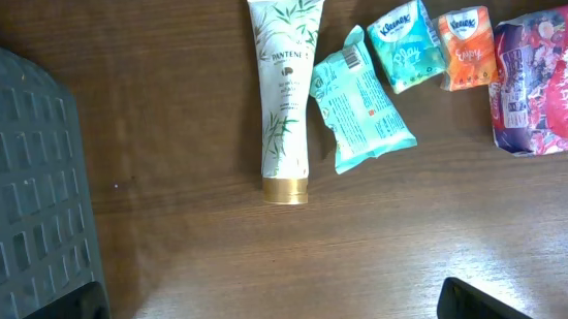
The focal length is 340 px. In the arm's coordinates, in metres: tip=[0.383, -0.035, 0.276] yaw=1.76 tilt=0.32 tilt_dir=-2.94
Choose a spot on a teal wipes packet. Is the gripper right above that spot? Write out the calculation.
Teal wipes packet: pixel (363, 119)
Going straight down, the gripper lands at: (275, 183)
Error right in the picture: about 0.085 m
Error up in the picture: about 0.063 m
Picture right, in the arm's axes = (cos(yaw), sin(yaw)) = (cos(1.76), sin(1.76)) = (-0.188, 0.982)
Picture up, in the arm's axes = (-sin(yaw), cos(yaw)) = (-0.982, -0.188)
Move = error right * picture right + error up * picture up = 0.085 * (-0.188, 0.982) + 0.063 * (-0.982, -0.188) = (-0.078, 0.072) m
New position = tip + move = (0.383, -0.035) + (-0.078, 0.072) = (0.305, 0.037) m
Distance to move = sqrt((-0.078)^2 + 0.072^2) = 0.106 m
Lined up (within 0.02 m)? 0.106 >= 0.02, so no
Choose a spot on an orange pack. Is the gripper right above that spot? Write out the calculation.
Orange pack: pixel (464, 25)
Going straight down, the gripper lands at: (275, 183)
Error right in the picture: about 0.185 m
Error up in the picture: about 0.156 m
Picture right, in the arm's axes = (cos(yaw), sin(yaw)) = (cos(1.76), sin(1.76)) = (-0.188, 0.982)
Picture up, in the arm's axes = (-sin(yaw), cos(yaw)) = (-0.982, -0.188)
Move = error right * picture right + error up * picture up = 0.185 * (-0.188, 0.982) + 0.156 * (-0.982, -0.188) = (-0.188, 0.152) m
New position = tip + move = (0.383, -0.035) + (-0.188, 0.152) = (0.195, 0.117) m
Distance to move = sqrt((-0.188)^2 + 0.152^2) = 0.242 m
Lined up (within 0.02 m)? 0.242 >= 0.02, so no
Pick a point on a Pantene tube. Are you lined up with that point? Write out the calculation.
Pantene tube: pixel (285, 13)
Going straight down, the gripper lands at: (275, 183)
Error right in the picture: about 0.008 m
Error up in the picture: about 0.165 m
Picture right, in the arm's axes = (cos(yaw), sin(yaw)) = (cos(1.76), sin(1.76)) = (-0.188, 0.982)
Picture up, in the arm's axes = (-sin(yaw), cos(yaw)) = (-0.982, -0.188)
Move = error right * picture right + error up * picture up = 0.008 * (-0.188, 0.982) + 0.165 * (-0.982, -0.188) = (-0.164, -0.023) m
New position = tip + move = (0.383, -0.035) + (-0.164, -0.023) = (0.219, -0.058) m
Distance to move = sqrt((-0.164)^2 + (-0.023)^2) = 0.166 m
Lined up (within 0.02 m)? 0.166 >= 0.02, so no
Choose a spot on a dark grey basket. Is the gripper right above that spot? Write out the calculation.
Dark grey basket: pixel (21, 237)
Going straight down, the gripper lands at: (275, 183)
Error right in the picture: about -0.186 m
Error up in the picture: about -0.030 m
Picture right, in the arm's axes = (cos(yaw), sin(yaw)) = (cos(1.76), sin(1.76)) = (-0.188, 0.982)
Picture up, in the arm's axes = (-sin(yaw), cos(yaw)) = (-0.982, -0.188)
Move = error right * picture right + error up * picture up = -0.186 * (-0.188, 0.982) + (-0.030) * (-0.982, -0.188) = (0.064, -0.177) m
New position = tip + move = (0.383, -0.035) + (0.064, -0.177) = (0.447, -0.212) m
Distance to move = sqrt(0.064^2 + (-0.177)^2) = 0.188 m
Lined up (within 0.02 m)? 0.188 >= 0.02, so no
